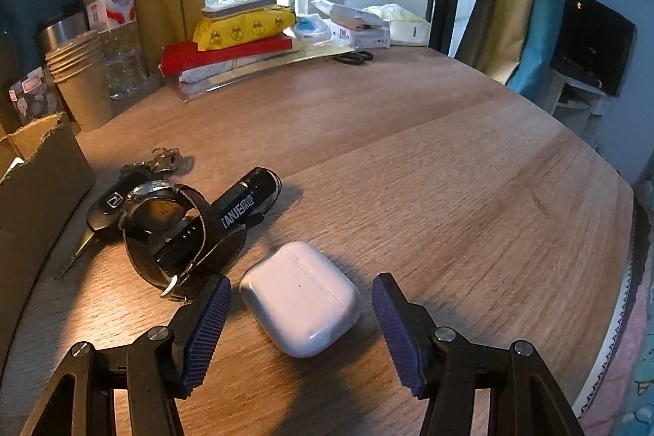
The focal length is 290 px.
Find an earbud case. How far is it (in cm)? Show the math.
Pixel: (301, 298)
Endpoints: (262, 328), (338, 268)
Size in pixels = √((338 - 262)² + (328 - 268)²) = 97 px
True size ≈ 4.3 cm
Distance = focal length · true size / size in pixels = 290 · 4.3 / 97 = 12.9 cm
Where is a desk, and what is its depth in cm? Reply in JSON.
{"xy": [443, 177], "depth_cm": 19.7}
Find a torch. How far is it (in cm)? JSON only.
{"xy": [244, 205], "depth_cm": 16.1}
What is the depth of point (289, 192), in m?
0.191
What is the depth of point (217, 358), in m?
0.117
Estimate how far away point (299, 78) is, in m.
0.320
